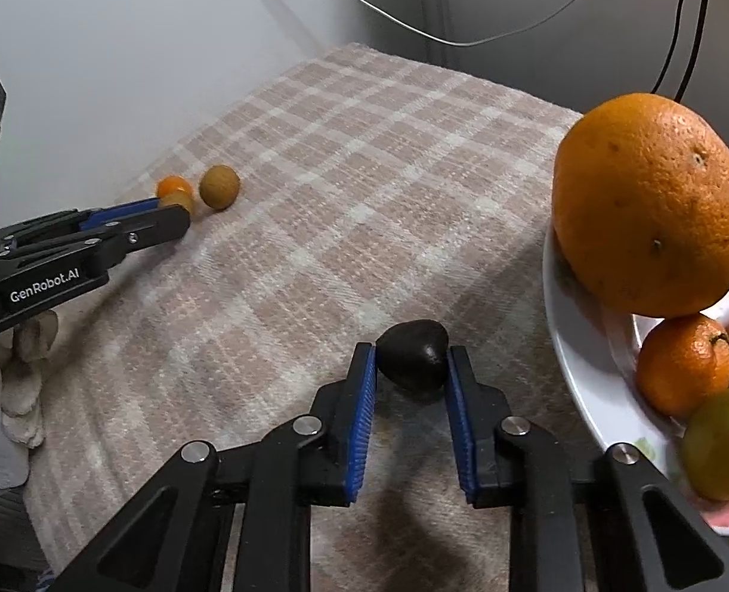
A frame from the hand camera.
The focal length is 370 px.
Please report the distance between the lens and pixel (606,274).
Maybe 85 millimetres.
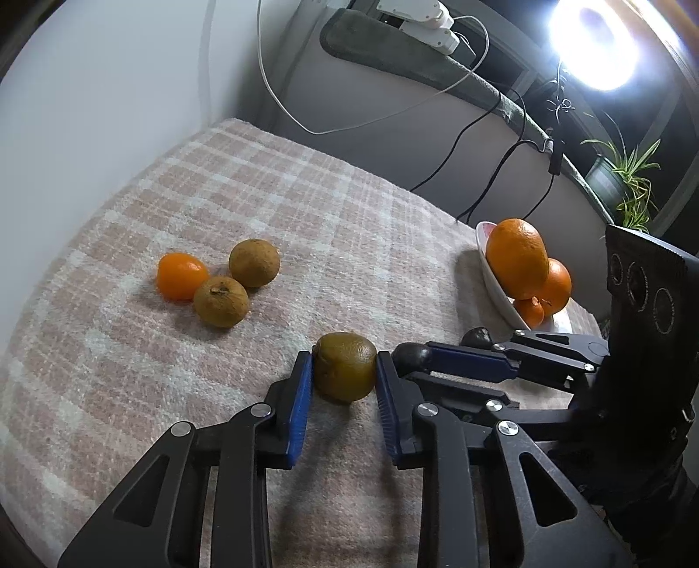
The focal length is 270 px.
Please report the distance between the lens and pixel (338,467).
Maybe 105 millimetres.
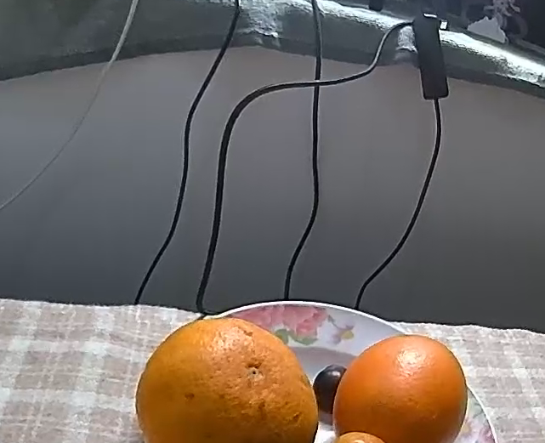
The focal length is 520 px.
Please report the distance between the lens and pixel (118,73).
Maybe 394 millimetres.
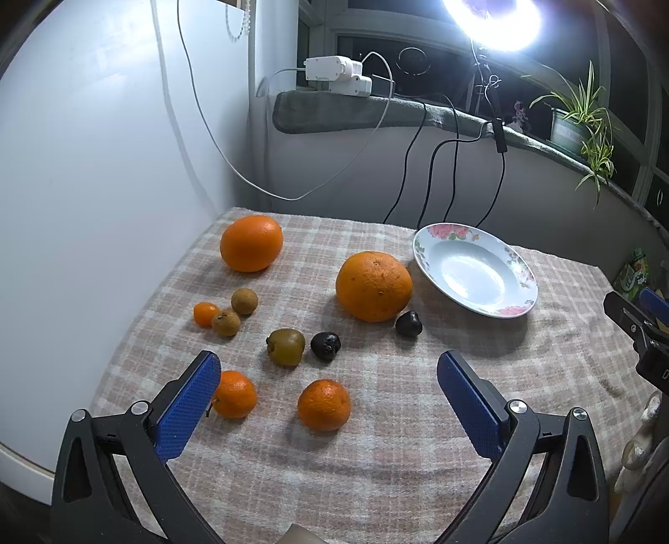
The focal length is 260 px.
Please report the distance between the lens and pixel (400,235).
Maybe 371 millimetres.
